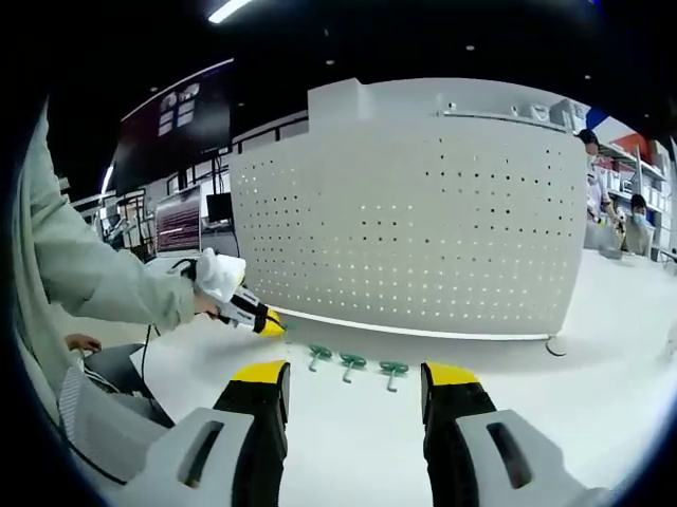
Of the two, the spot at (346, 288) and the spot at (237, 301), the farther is the spot at (346, 288).
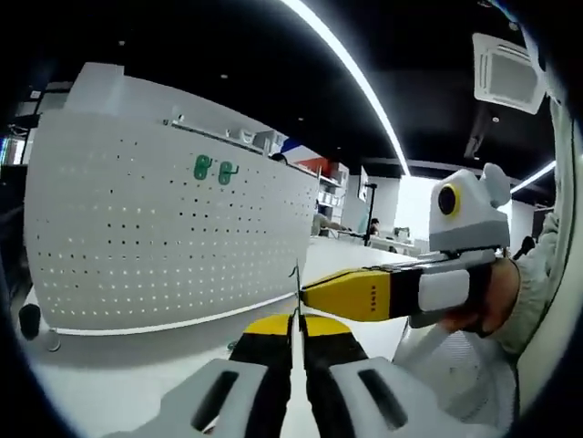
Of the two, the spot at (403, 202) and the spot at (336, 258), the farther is the spot at (403, 202).
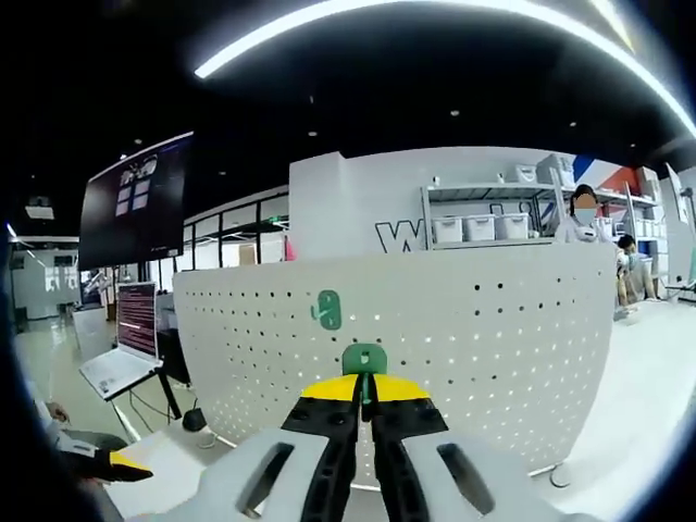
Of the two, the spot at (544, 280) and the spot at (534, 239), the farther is the spot at (534, 239).
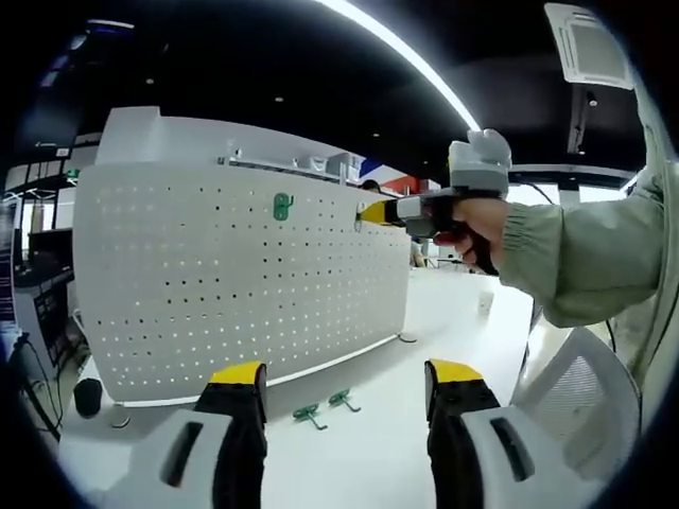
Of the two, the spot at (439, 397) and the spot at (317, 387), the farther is the spot at (317, 387).
